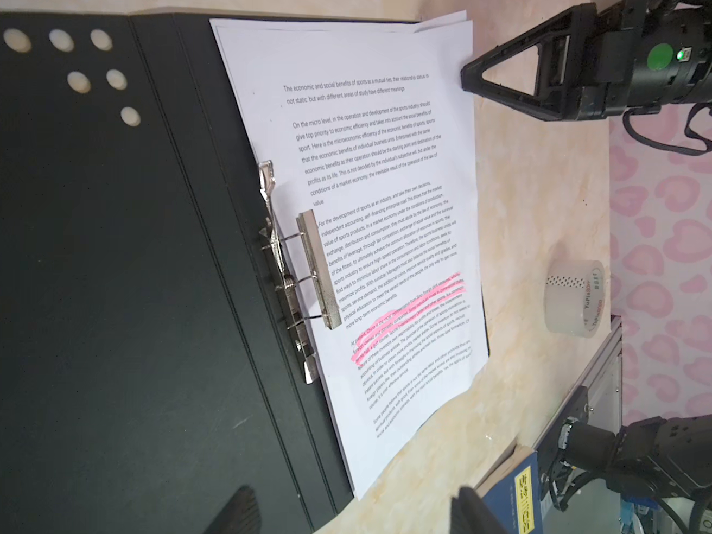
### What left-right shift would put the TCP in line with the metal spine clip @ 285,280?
Left: 1.6 inches

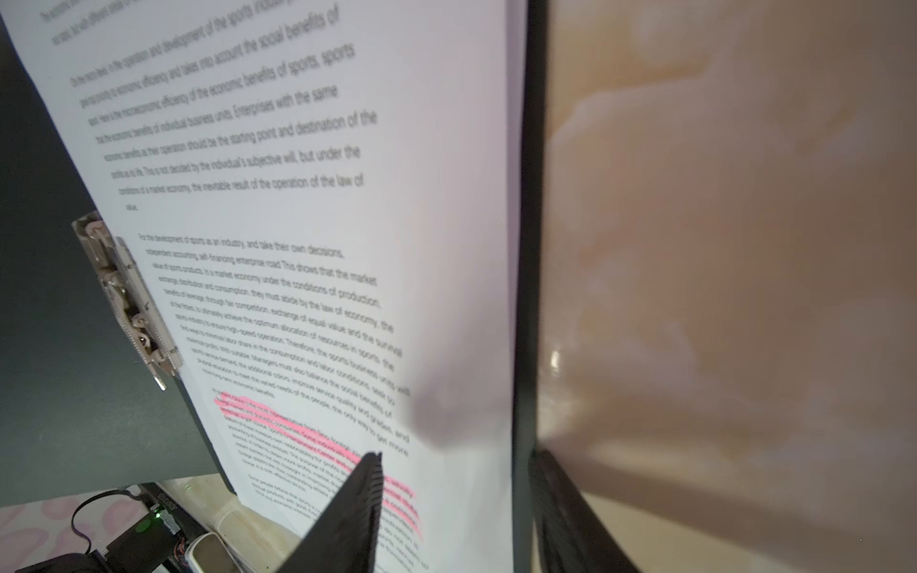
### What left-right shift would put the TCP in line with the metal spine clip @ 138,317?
Left: 6.4 inches

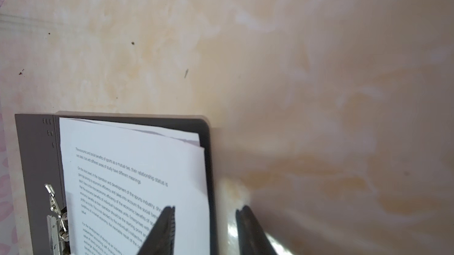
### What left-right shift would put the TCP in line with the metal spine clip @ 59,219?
Left: 6.9 inches

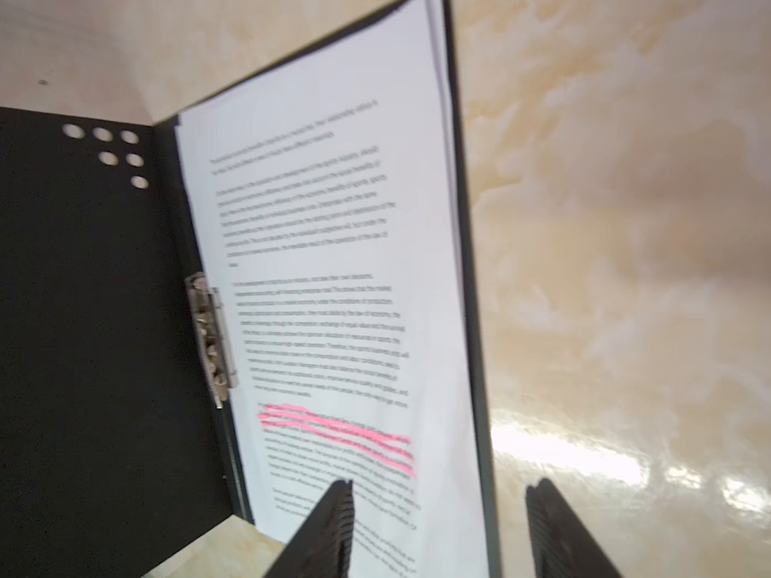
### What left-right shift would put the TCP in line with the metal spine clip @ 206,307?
Left: 6.8 inches

